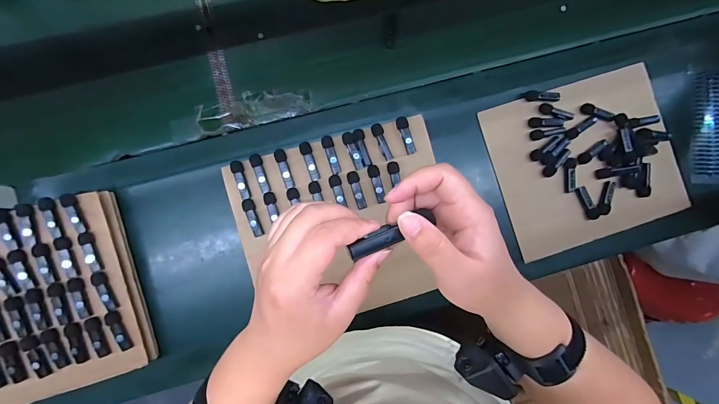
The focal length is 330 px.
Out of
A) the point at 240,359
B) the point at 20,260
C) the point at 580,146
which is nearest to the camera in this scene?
the point at 240,359

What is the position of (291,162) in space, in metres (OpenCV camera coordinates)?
(-0.113, -0.066, 0.555)

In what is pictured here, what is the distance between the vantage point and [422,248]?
8.29 inches

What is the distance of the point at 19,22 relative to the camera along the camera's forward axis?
0.654 metres

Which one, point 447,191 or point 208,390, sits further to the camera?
point 208,390

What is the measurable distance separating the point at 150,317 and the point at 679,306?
1.297m

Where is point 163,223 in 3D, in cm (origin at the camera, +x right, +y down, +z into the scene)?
(-34.9, 3.9, 59.7)

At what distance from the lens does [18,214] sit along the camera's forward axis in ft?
1.688

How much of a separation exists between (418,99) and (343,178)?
0.713 ft

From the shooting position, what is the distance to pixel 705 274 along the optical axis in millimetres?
707

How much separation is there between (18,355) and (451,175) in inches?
28.07

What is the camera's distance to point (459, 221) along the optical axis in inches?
8.76

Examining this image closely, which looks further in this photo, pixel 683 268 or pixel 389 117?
pixel 683 268

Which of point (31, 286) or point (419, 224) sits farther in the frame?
point (31, 286)

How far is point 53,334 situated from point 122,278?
0.129 m

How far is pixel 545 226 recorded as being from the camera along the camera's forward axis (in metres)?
0.631

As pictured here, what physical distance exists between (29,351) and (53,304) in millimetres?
80

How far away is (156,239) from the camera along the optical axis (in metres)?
0.593

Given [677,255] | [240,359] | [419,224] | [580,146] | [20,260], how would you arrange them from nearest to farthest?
[419,224] → [240,359] → [20,260] → [580,146] → [677,255]

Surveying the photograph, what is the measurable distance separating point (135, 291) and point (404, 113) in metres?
0.564

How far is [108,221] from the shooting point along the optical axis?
0.552 meters

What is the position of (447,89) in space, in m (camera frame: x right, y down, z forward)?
(0.166, -0.211, 0.628)

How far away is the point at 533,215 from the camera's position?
2.068 feet
